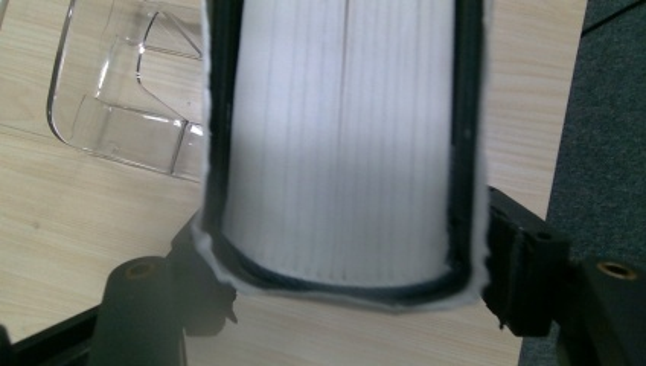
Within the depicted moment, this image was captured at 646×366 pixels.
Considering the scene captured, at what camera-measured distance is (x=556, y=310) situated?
71mm

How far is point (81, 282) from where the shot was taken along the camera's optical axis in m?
0.266

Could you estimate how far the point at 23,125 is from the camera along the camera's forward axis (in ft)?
0.922

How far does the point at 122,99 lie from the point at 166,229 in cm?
11.7

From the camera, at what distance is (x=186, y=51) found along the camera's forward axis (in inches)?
10.92

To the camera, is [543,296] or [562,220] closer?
[543,296]

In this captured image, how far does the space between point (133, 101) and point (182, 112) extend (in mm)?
44

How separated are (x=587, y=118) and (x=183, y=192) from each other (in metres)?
1.024

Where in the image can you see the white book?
(343, 138)

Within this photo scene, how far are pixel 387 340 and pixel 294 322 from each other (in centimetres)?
7.2

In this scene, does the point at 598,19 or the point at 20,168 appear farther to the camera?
the point at 598,19

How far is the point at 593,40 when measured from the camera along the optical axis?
34.87 inches

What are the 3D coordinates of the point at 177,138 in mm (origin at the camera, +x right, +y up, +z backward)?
(-119, 37, -272)

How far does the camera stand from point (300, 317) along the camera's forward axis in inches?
9.99

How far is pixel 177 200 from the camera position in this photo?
10.53 inches

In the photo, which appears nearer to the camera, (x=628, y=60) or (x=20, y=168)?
(x=20, y=168)

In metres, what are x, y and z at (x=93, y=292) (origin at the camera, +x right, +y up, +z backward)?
(-0.184, -0.088, -0.265)

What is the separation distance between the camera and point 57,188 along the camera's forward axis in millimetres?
275
